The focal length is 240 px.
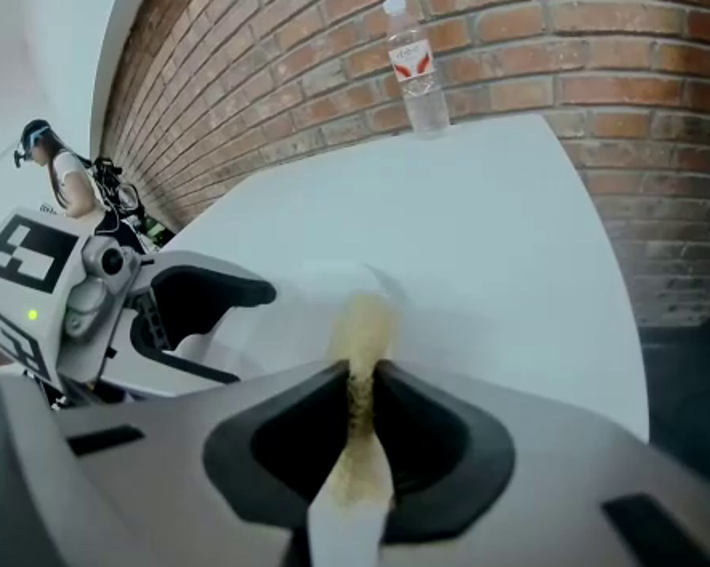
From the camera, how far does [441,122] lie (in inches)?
12.56

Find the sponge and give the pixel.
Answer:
(363, 330)

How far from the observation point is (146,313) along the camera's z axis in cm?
16.4

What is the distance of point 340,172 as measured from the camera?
1.294 feet

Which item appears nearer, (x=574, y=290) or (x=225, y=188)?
(x=574, y=290)

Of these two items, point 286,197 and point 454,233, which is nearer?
point 454,233

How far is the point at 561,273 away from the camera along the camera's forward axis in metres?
0.126

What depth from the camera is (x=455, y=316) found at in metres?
0.146

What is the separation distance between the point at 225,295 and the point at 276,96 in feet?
1.732

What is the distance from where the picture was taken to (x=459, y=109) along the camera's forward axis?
33.6 cm

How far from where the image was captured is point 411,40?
23.0 centimetres

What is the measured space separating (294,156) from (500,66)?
20.37 inches

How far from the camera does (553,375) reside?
9.8 cm

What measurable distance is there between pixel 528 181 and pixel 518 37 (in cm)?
27.2

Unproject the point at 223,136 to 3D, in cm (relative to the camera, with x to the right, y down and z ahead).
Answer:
(-42.7, -45.2, 63.3)

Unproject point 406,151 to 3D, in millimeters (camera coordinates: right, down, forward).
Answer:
(83, -213, 350)

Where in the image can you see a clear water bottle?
(414, 69)

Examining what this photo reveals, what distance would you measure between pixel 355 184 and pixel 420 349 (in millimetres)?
269

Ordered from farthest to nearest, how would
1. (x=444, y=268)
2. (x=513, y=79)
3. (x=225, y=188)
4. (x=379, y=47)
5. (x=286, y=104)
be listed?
1. (x=225, y=188)
2. (x=286, y=104)
3. (x=379, y=47)
4. (x=513, y=79)
5. (x=444, y=268)

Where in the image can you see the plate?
[306, 298]
